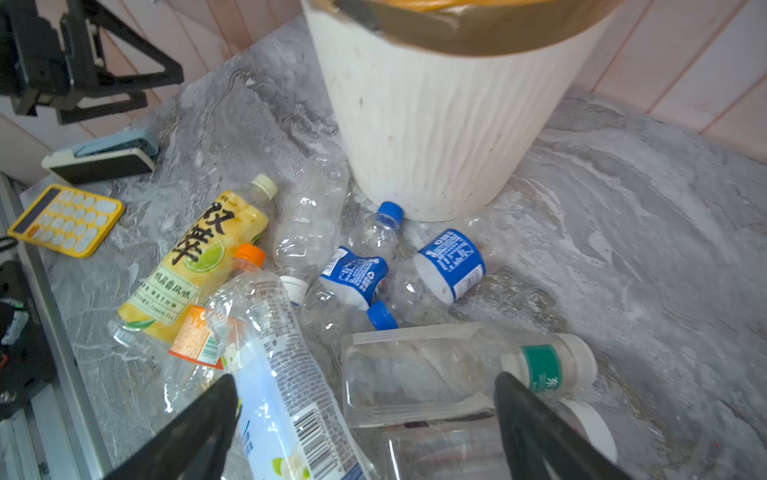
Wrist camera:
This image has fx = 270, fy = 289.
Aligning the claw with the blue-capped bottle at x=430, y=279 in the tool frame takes 6 cm right and 6 cm down.
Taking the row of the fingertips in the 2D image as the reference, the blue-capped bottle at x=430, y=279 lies above it.
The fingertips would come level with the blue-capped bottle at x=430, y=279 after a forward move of 14 cm.
